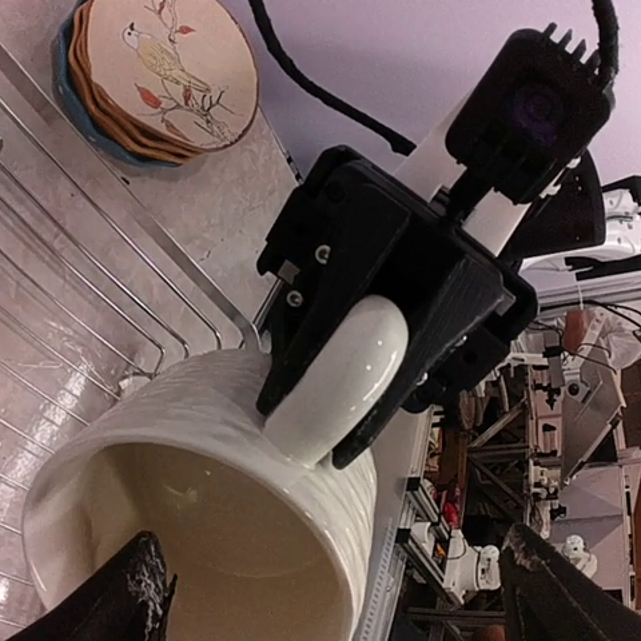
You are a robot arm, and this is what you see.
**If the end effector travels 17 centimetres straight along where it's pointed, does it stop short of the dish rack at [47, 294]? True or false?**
true

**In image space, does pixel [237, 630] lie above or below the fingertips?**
below

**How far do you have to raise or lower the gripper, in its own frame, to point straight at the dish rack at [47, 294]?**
2.9 centimetres down

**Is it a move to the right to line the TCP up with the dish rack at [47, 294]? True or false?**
false

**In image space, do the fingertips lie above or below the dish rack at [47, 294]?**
below

